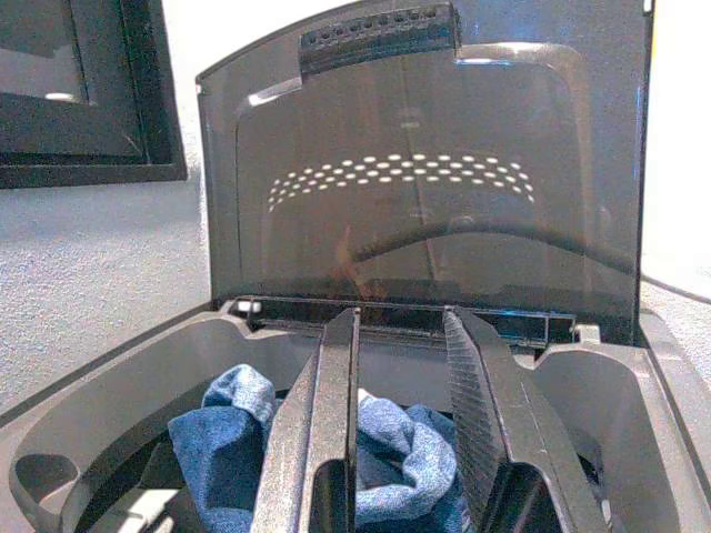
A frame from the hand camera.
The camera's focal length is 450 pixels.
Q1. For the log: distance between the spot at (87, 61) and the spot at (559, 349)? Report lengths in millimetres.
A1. 676 millimeters.

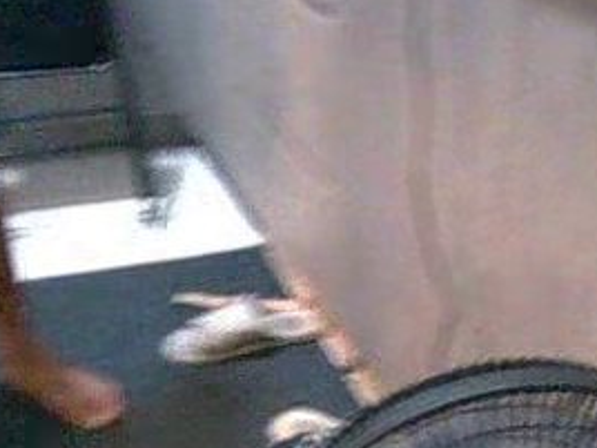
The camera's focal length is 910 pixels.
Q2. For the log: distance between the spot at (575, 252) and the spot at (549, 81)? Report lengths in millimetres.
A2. 148 millimeters.

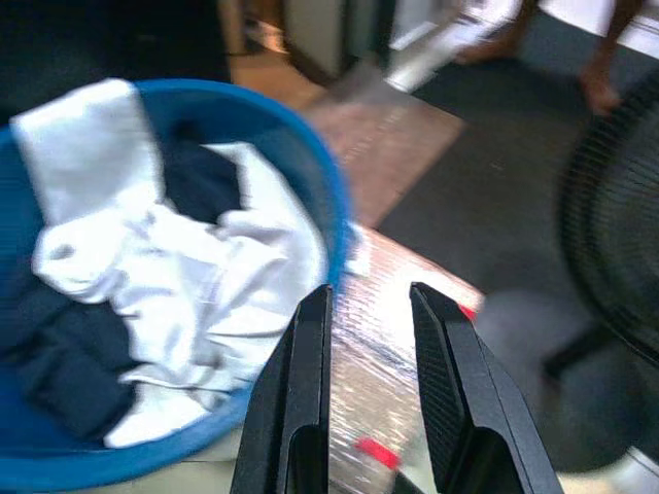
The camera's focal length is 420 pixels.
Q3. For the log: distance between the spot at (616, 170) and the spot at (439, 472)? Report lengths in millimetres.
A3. 459 millimeters.

